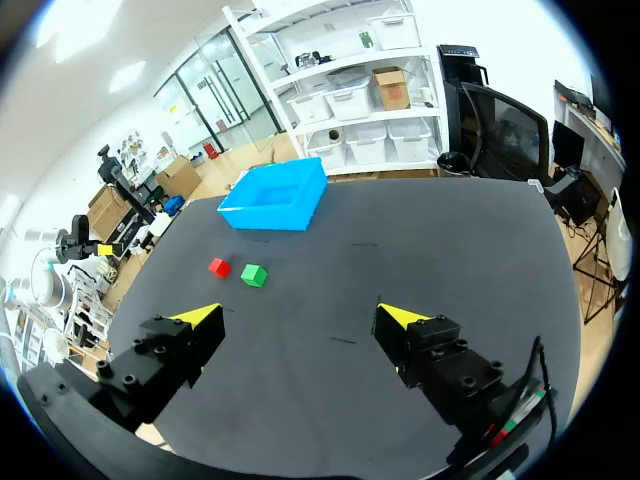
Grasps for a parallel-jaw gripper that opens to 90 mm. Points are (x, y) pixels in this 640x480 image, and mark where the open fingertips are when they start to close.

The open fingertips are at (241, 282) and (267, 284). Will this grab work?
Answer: Yes

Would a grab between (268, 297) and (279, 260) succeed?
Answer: No

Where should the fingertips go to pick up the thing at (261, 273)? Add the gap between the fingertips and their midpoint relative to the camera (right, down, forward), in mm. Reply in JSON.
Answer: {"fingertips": [[249, 296], [260, 261]], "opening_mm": 75, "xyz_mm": [-97, 81, 373]}

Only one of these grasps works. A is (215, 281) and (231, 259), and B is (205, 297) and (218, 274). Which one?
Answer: A

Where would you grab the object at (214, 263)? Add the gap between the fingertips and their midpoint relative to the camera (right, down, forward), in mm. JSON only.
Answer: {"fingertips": [[213, 281], [228, 258]], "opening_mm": 62, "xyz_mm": [-187, 78, 423]}

